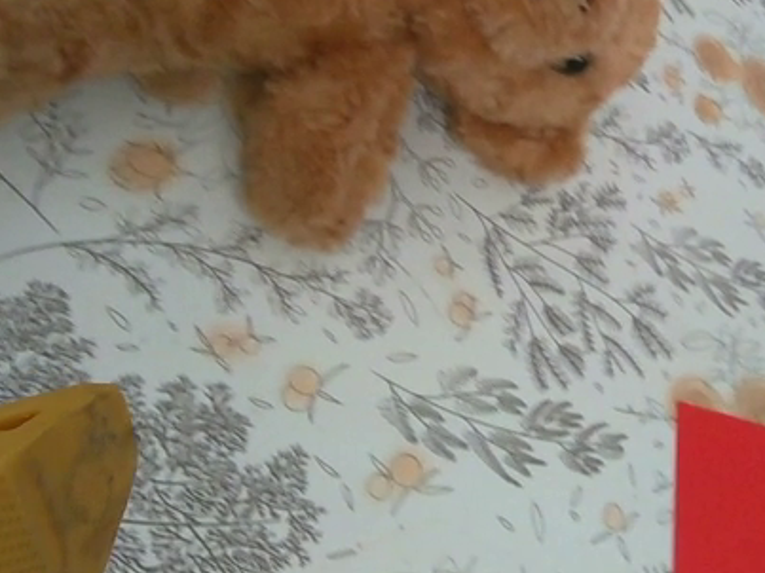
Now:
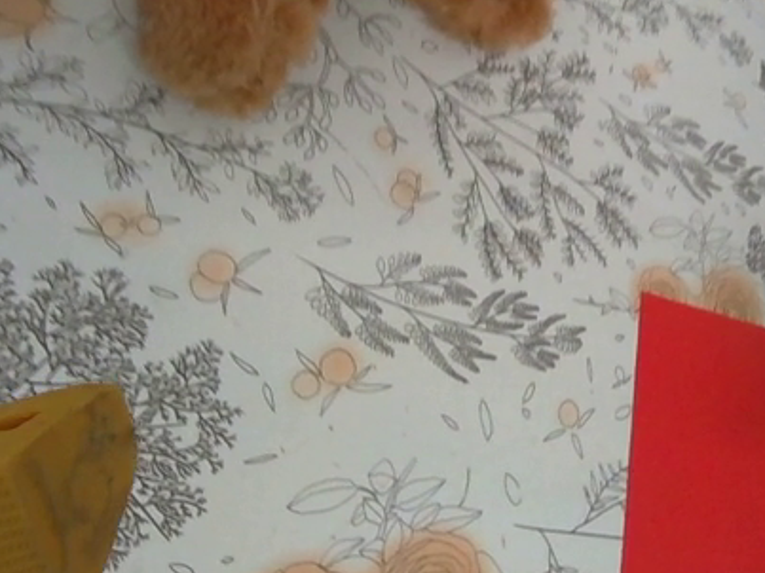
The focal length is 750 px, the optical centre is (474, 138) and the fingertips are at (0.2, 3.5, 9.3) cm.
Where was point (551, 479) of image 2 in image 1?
out of view
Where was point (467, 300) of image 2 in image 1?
[518, 410]
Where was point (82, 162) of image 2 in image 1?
[197, 291]
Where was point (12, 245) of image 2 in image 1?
[142, 363]
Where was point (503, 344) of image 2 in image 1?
[552, 450]
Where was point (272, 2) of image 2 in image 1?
[353, 157]
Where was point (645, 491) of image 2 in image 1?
out of view
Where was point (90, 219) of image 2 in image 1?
[203, 339]
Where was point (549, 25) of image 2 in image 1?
[583, 161]
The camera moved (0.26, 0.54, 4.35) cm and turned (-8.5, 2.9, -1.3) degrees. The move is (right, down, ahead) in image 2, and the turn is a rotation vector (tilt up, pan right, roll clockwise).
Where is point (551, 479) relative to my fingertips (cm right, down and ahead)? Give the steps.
Same point in image 1: out of view, so can't triangulate
Depth ~ 25.9 cm
Right of the camera = (x - centre x) * depth / focal length = (551 - 474) * 25.9 / 750 = 2.7 cm
Down from the camera = (y - centre y) * depth / focal length = (479 - 138) * 25.9 / 750 = 11.8 cm
From the fingertips = (right, down, depth) - fingertips = (2.7, 11.8, 25.9) - (0.2, 3.5, 9.3) = (2.5, 8.3, 16.6) cm
Between the fingers? no
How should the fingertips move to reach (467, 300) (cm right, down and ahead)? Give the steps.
Same point in image 1: (518, 410)
Lens distortion: small, but the shift is too small to rely on once the turn is undone
Depth ~ 26.0 cm
Right of the camera = (x - centre x) * depth / focal length = (467 - 474) * 26.0 / 750 = -0.2 cm
Down from the camera = (y - centre y) * depth / focal length = (300 - 138) * 26.0 / 750 = 5.6 cm
From the fingertips = (right, down, depth) - fingertips = (-0.2, 5.6, 26.0) - (0.2, 3.5, 9.3) = (-0.4, 2.1, 16.7) cm
Between the fingers? no
